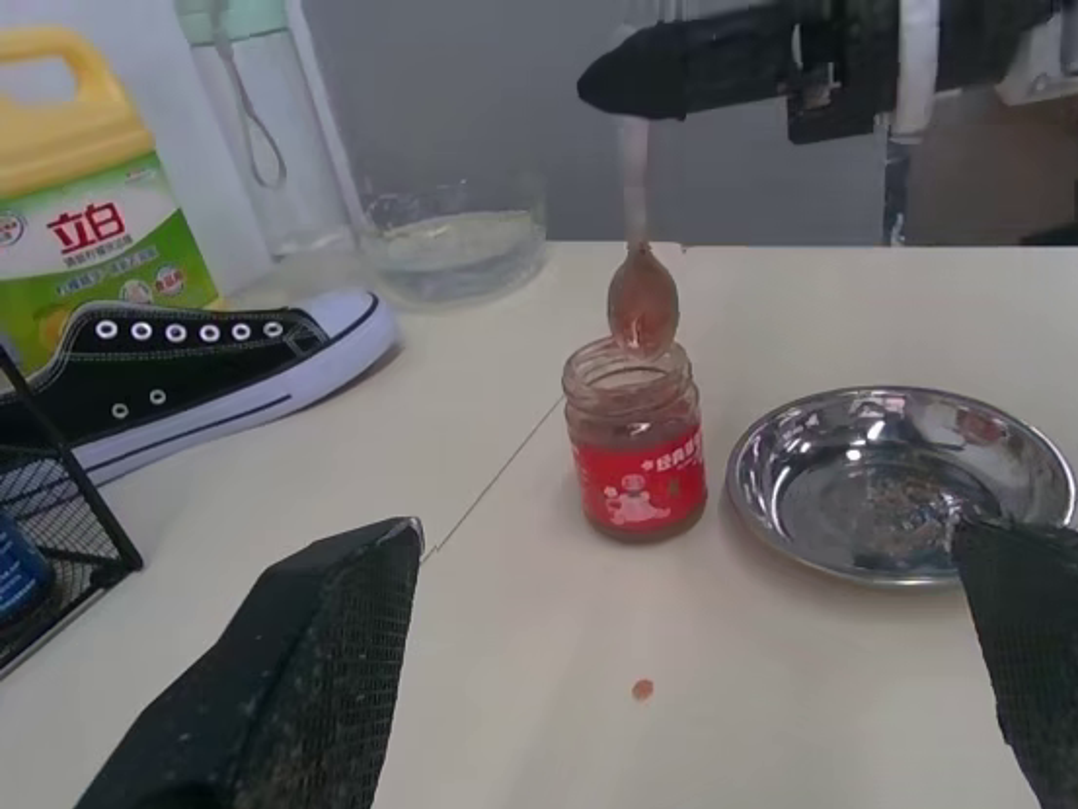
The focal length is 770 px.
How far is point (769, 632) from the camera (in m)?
0.30
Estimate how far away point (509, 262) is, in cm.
61.5
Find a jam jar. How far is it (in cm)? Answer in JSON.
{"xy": [632, 464], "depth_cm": 31.8}
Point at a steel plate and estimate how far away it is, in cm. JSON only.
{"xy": [899, 476], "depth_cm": 35.5}
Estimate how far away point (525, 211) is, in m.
0.63
